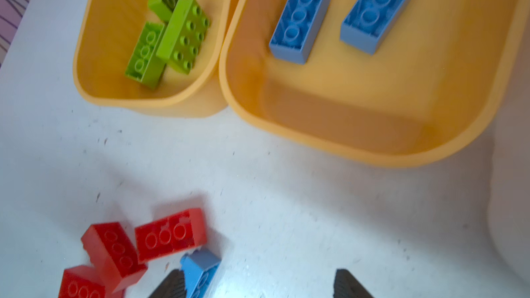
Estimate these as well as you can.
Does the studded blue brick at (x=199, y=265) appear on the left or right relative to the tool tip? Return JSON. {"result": "left"}
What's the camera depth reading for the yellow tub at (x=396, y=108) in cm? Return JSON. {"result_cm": 18}
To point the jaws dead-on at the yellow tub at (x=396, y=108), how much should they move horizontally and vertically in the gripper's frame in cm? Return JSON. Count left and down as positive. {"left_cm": -11, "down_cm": -4}
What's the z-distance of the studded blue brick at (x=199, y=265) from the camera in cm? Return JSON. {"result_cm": 18}
